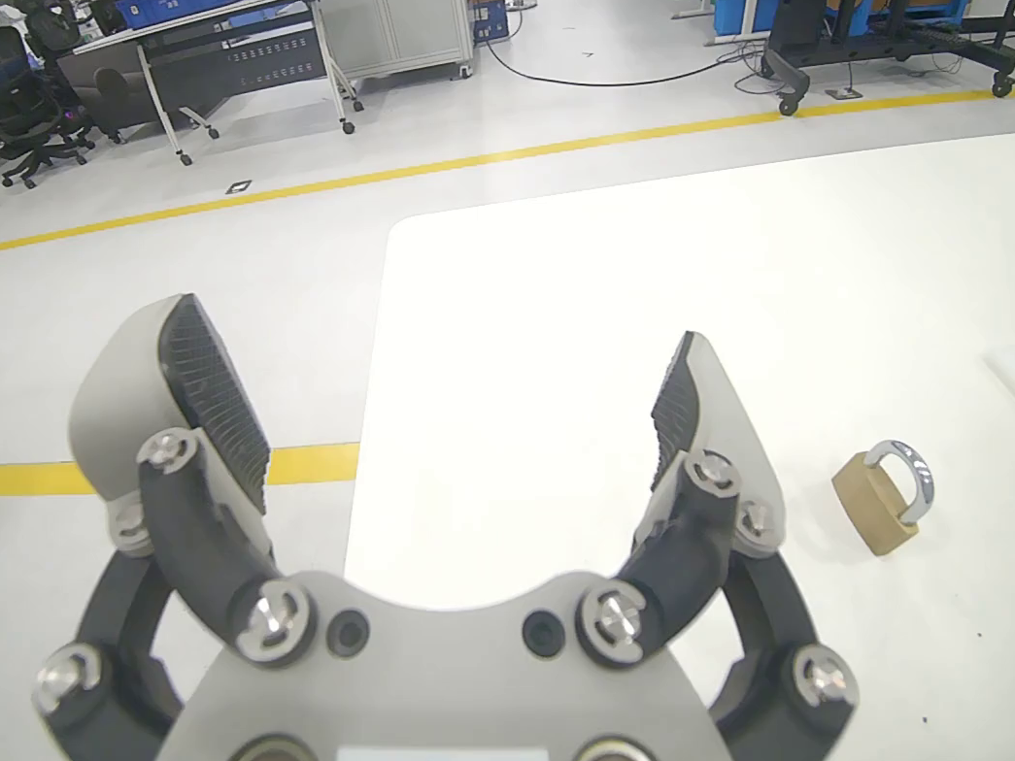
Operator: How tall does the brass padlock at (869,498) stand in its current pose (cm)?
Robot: around 6.0 cm
